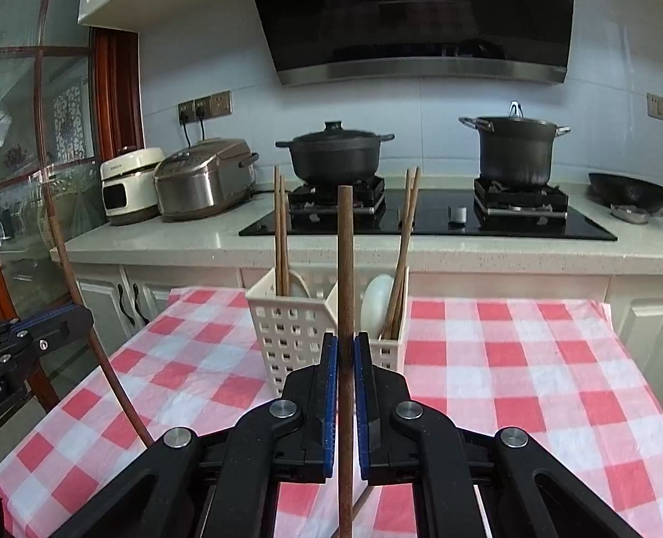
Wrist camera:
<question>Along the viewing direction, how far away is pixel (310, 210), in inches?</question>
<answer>approx. 31.2 inches</answer>
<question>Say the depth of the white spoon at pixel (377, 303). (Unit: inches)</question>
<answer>approx. 13.3 inches</answer>
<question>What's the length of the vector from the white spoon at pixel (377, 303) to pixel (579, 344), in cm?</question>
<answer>approx. 32.8 centimetres</answer>
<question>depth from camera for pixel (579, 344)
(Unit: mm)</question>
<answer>approx. 385 millimetres</answer>
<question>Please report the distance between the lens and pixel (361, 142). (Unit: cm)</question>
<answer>approx. 73.5 centimetres</answer>
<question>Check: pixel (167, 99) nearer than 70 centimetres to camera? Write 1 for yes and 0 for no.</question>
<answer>0</answer>
